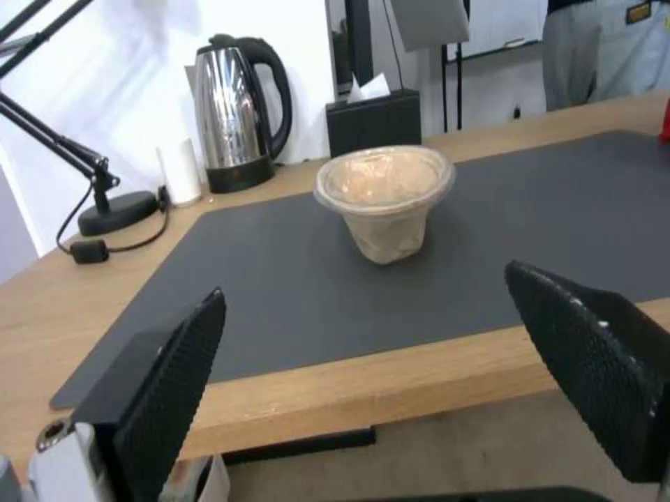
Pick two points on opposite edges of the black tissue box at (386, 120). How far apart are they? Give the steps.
True size ≈ 19.7 cm
Edge pixels: (328, 129), (420, 115)
Size in the image = √((420 - 328)² + (129 - 115)²) = 93 px
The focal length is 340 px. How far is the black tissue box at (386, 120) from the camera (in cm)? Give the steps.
Distance = focal length · true size / size in the image = 340 · 19.7 / 93 = 72.0 cm
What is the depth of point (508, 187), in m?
0.474
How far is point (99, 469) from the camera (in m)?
0.063
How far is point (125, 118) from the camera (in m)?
0.816
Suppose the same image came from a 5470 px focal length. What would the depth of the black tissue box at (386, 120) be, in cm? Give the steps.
Distance = focal length · true size / size in the image = 5470 · 19.7 / 93 = 1158.7 cm
